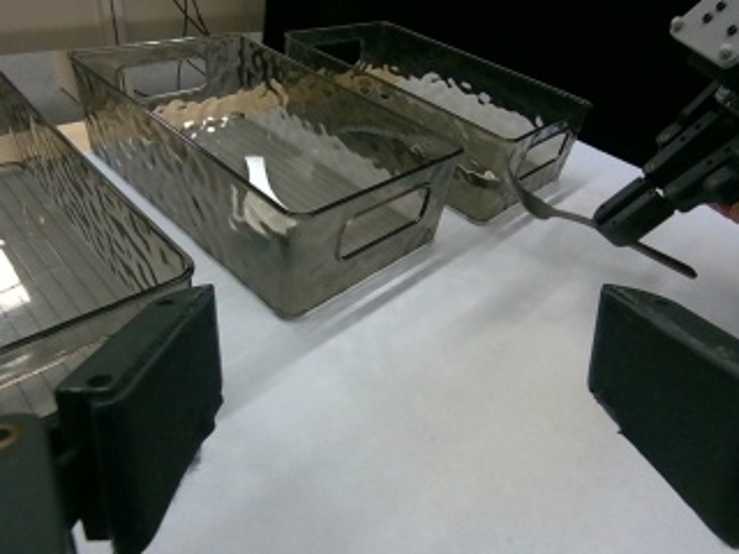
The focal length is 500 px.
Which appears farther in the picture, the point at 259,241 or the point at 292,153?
the point at 292,153

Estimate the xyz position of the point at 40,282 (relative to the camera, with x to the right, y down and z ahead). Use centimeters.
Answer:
(-19.0, 0.3, 28.6)

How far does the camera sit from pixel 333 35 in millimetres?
521

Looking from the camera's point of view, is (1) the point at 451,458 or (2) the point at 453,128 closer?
(1) the point at 451,458

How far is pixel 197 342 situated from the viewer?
8.7 cm

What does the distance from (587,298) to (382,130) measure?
19.7 cm

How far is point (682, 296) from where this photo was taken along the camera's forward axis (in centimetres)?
38.4

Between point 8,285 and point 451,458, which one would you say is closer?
point 451,458

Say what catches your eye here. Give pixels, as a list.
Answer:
- fork (557, 213)

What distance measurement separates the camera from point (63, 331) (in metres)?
0.177

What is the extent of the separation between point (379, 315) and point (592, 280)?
177 millimetres

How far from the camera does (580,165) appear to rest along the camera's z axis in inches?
21.13

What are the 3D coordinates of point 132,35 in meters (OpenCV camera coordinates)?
(-0.540, -0.551, 1.134)

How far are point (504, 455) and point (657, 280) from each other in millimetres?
231

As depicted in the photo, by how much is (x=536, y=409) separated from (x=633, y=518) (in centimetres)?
6.7

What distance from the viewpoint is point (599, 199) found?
482mm

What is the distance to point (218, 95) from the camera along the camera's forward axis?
46.9 centimetres

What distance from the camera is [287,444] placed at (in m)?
0.238
